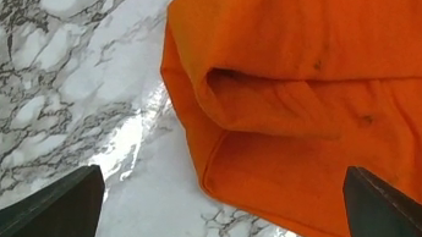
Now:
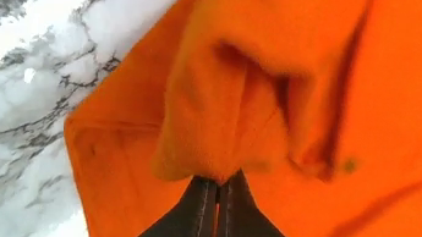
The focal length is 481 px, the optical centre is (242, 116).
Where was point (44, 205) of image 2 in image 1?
[106, 63]
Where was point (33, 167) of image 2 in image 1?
[95, 37]
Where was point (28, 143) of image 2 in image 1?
[90, 20]
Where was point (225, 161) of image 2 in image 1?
moved
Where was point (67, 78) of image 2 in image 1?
out of view
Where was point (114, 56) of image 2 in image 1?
out of view
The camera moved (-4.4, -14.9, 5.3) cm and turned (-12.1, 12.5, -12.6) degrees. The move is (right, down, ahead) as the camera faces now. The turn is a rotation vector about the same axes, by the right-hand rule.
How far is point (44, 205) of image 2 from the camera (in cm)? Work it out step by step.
Match in image 1: (106, 63)
Lens distortion: small
With the camera's turn undone = (106, 63) rotated by (12.1, -12.5, 12.6) degrees = (2, -100)
Shift in y = -100 − 205 = -305 px
Pixels from centre = -100 − 116 = -216 px
Depth = (focal length × move down − pixels from centre × move ahead) / shift = (481 × (-14.9) − (-216) × 5.3) / (-305) = (-7166.9 − (-1144.8)) / (-305) = -6022.1 / (-305) = 19.7 cm
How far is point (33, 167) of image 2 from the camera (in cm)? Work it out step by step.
Match in image 1: (95, 37)
Lens distortion: small
With the camera's turn undone = (95, 37) rotated by (12.1, -12.5, 12.6) degrees = (-8, -135)
Shift in y = -135 − 167 = -302 px
Pixels from centre = -135 − 116 = -251 px
Depth = (focal length × move down − pixels from centre × move ahead) / shift = (481 × (-14.9) − (-251) × 5.3) / (-302) = (-7166.9 − (-1330.3)) / (-302) = -5836.6 / (-302) = 19.3 cm
